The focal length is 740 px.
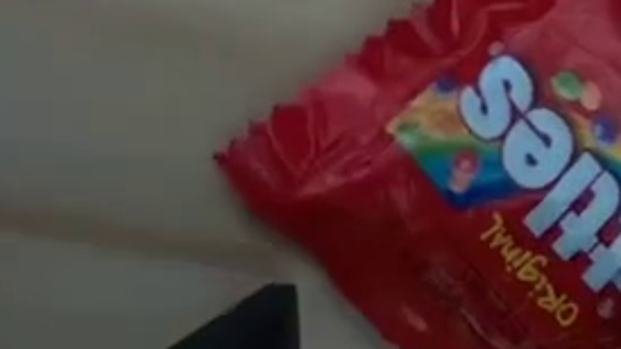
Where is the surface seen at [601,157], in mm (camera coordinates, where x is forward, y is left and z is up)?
(99, -40, 2)

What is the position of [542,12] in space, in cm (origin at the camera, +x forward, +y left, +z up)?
(10.0, -3.2, 2.2)

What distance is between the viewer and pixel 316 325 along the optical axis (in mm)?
111

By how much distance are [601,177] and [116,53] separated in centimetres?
6.8

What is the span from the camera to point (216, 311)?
0.356 feet

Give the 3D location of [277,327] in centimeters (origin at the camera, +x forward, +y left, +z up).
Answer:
(9.2, 0.4, -1.9)

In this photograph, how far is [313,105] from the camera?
0.330 feet

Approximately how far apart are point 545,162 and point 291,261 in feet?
0.129

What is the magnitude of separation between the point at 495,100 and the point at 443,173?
0.040 feet

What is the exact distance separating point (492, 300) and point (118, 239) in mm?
52

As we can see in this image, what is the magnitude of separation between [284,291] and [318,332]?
14mm

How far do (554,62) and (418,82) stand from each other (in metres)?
0.019

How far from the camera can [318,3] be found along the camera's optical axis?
10.6 centimetres

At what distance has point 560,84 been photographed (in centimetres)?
9.9

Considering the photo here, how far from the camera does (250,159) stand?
10.1 centimetres

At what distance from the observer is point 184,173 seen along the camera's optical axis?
106 millimetres

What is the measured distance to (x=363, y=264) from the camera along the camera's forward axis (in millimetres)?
103

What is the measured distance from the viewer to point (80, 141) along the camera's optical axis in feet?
0.339
